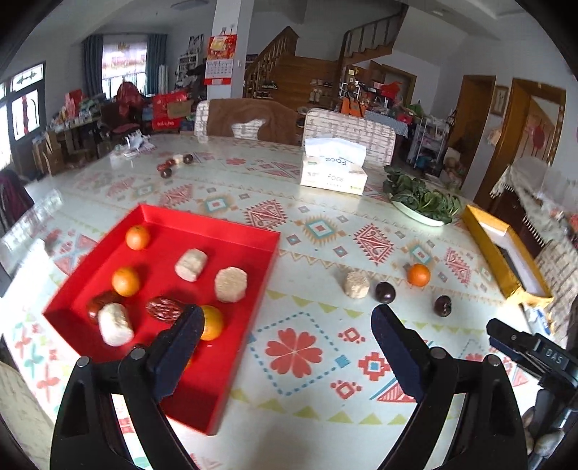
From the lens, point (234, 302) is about 22.3 cm away.
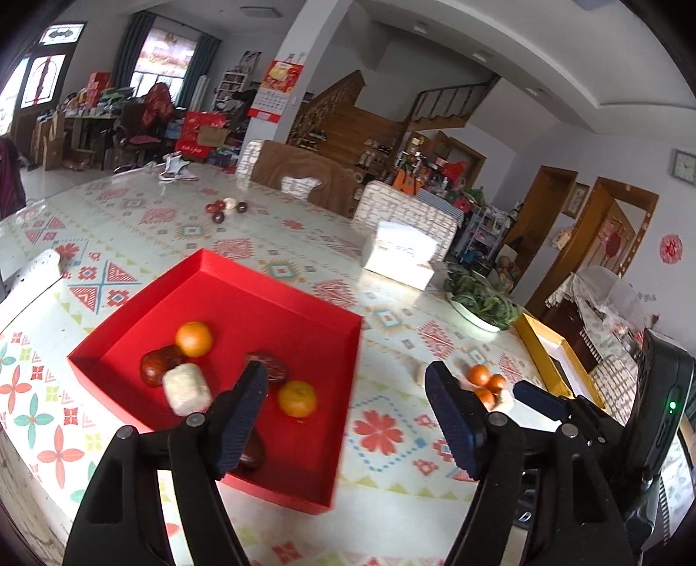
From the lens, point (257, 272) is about 31.7 cm away.
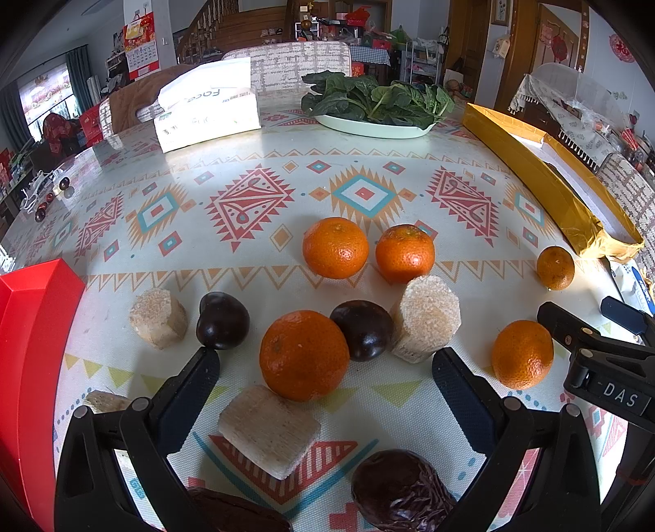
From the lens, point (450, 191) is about 19.7 cm away.
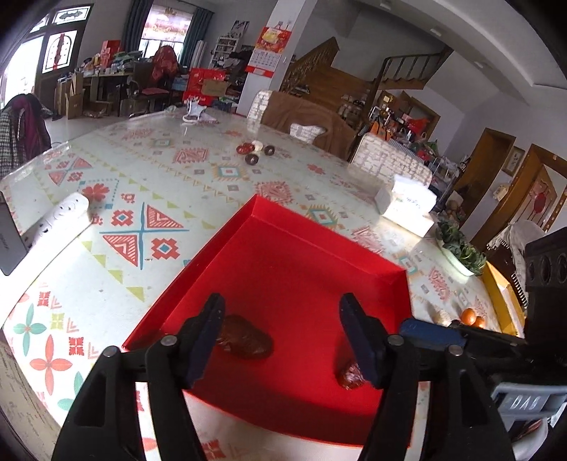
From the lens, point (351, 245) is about 27.2 cm away.
